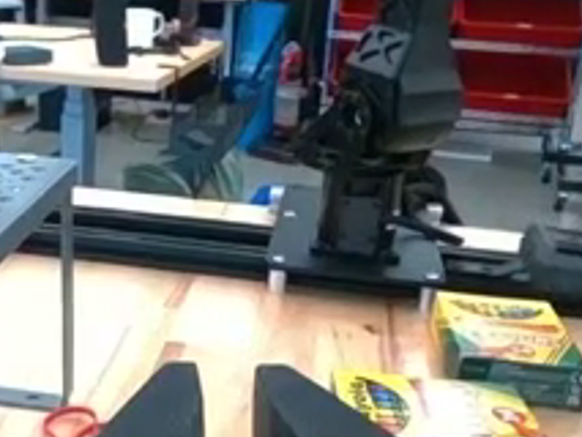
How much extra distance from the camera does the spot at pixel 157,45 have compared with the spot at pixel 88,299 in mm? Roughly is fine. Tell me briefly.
by 1590 mm
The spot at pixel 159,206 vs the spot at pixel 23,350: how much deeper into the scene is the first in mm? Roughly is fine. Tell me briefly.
242 mm.
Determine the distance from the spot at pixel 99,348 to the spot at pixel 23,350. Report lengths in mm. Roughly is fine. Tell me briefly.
It comes to 47 mm.
